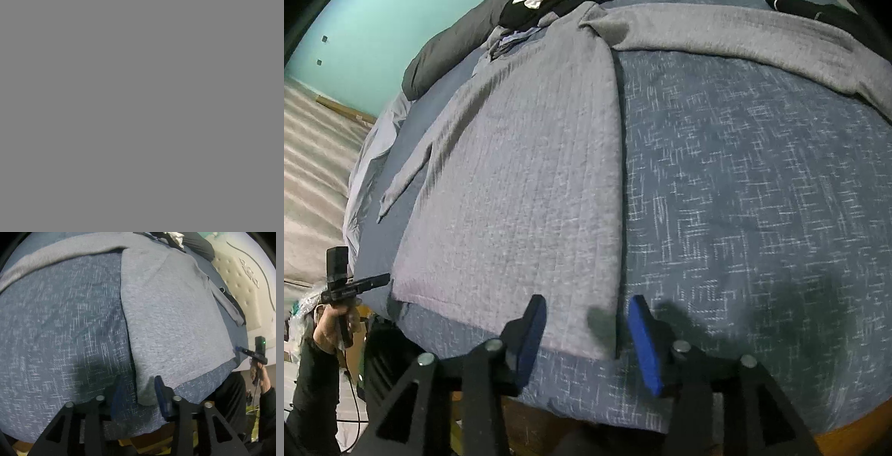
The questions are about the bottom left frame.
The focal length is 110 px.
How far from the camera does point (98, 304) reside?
0.532ft

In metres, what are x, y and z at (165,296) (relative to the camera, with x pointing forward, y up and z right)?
(0.224, 0.124, 0.063)

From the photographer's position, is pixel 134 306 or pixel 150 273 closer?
pixel 134 306

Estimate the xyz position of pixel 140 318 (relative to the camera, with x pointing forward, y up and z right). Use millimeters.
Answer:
(179, 52, 3)

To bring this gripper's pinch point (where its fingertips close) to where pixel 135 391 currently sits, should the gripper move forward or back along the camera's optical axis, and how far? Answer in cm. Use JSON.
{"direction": "forward", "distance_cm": 2.4}

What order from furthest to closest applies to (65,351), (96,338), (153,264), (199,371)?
(153,264)
(199,371)
(96,338)
(65,351)

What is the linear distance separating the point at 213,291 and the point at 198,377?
0.549m

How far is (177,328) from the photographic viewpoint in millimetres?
207

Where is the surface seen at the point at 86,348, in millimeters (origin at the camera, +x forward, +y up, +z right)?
(137, 0, -74)

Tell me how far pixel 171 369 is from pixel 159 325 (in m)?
0.081

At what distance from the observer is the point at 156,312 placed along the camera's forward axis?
19.8 centimetres

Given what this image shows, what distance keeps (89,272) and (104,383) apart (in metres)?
0.218

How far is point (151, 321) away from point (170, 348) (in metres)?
0.060

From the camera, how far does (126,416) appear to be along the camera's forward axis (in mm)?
137

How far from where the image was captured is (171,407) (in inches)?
2.68

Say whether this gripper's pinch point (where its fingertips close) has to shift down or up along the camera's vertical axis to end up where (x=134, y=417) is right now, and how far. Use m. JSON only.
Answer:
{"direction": "down", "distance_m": 0.073}

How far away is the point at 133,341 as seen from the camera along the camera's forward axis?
161 millimetres

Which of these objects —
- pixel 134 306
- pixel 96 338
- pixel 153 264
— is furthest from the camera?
pixel 153 264

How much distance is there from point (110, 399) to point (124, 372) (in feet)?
0.255

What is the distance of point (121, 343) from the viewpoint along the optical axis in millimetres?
164

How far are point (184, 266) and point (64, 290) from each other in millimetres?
485

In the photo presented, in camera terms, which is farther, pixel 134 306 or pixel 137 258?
pixel 137 258

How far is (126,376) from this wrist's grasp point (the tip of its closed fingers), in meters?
0.031

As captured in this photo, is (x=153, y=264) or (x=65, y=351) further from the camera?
(x=153, y=264)

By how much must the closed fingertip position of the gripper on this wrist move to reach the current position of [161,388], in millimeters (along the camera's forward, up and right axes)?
(-40, -2, 21)

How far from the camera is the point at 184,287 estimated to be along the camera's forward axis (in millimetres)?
281

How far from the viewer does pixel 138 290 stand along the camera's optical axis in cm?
19.6
